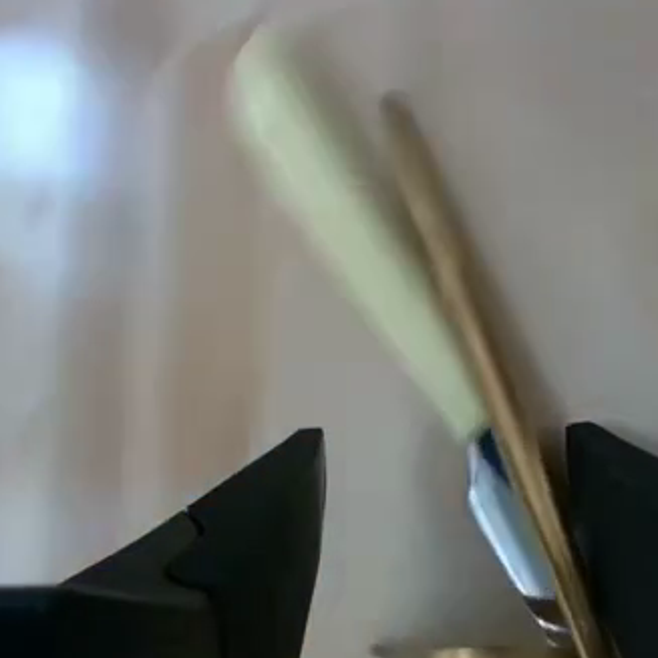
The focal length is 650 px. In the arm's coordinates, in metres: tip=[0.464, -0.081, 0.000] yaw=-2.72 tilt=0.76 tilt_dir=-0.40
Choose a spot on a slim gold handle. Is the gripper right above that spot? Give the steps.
Slim gold handle: pixel (461, 258)
Going straight down, the gripper lands at: (448, 457)
Offset right in the picture ≈ 0.004 m
Offset up in the picture ≈ 0.034 m
Picture right, in the arm's axes = (cos(yaw), sin(yaw)) = (cos(-2.72), sin(-2.72)) = (-0.912, -0.409)
Picture up, in the arm's axes = (-sin(yaw), cos(yaw)) = (0.409, -0.912)
Move = offset right × picture right + offset up × picture up = 0.004 × (-0.912, -0.409) + 0.034 × (0.409, -0.912) = (0.010, -0.033) m
Target = tip + move = (0.464, -0.081) + (0.010, -0.033) = (0.474, -0.114) m
Length of the move = √(0.010² + (-0.033)²) = 0.034 m
Lined up (within 0.02 m)? 0.034 ≥ 0.02, so no
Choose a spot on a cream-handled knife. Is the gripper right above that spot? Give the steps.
Cream-handled knife: pixel (347, 238)
Going straight down, the gripper lands at: (448, 457)
Offset right in the picture ≈ -0.019 m
Offset up in the picture ≈ 0.041 m
Picture right, in the arm's axes = (cos(yaw), sin(yaw)) = (cos(-2.72), sin(-2.72)) = (-0.912, -0.409)
Picture up, in the arm's axes = (-sin(yaw), cos(yaw)) = (0.409, -0.912)
Move = offset right × picture right + offset up × picture up = -0.019 × (-0.912, -0.409) + 0.041 × (0.409, -0.912) = (0.034, -0.030) m
Target = tip + move = (0.464, -0.081) + (0.034, -0.030) = (0.498, -0.111) m
Length of the move = √(0.034² + (-0.030)²) = 0.045 m
Lined up (within 0.02 m)? 0.045 ≥ 0.02, so no
